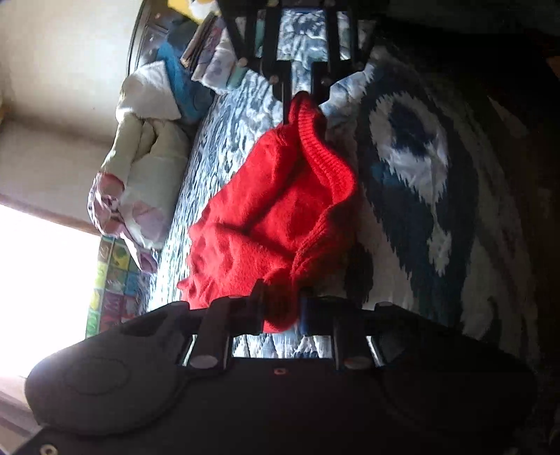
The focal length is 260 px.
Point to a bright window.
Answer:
(39, 280)

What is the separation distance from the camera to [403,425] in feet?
0.120

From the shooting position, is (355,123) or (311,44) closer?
(355,123)

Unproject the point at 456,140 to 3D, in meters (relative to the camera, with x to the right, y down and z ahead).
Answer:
(0.099, -0.048, 0.118)

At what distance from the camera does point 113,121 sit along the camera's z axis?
161.3 cm

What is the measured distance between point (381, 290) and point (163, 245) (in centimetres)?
115.0

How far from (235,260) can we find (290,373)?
0.552ft

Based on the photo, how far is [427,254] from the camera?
4.35 inches

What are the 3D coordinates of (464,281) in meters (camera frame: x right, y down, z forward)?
(0.083, 0.025, 0.095)

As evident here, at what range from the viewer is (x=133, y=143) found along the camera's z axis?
0.906 metres

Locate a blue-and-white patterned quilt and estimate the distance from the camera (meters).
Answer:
(413, 165), 0.131 meters

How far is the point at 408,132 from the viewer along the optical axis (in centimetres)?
14.0

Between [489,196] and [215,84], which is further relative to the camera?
[215,84]

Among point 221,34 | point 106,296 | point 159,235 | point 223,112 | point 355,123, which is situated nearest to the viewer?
point 355,123

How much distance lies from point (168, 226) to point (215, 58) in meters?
0.739

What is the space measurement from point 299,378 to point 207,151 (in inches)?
27.64

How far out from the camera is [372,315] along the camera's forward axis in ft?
0.283

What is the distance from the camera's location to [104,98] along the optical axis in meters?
1.388

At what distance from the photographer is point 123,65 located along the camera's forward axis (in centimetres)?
116.5
